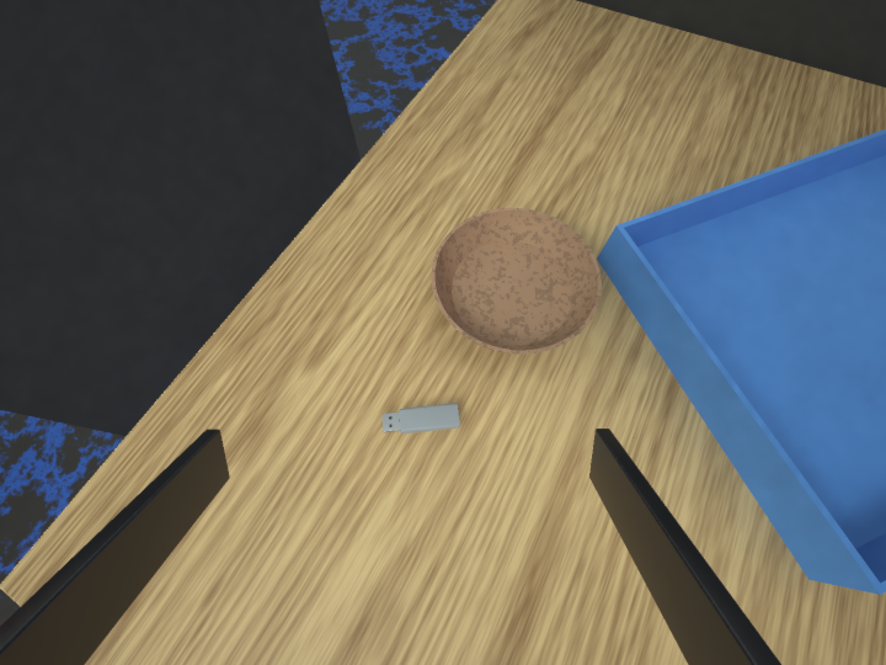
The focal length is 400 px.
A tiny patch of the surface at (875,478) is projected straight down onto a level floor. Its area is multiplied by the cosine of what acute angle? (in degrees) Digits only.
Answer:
0
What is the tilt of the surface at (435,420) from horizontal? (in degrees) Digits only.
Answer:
2
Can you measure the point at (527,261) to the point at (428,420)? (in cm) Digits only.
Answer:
14.8
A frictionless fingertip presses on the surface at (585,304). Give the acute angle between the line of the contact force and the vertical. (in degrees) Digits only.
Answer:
62
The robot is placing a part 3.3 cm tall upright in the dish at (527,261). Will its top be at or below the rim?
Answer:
Nope
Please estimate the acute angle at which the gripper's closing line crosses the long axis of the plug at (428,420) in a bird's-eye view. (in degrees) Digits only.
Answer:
6
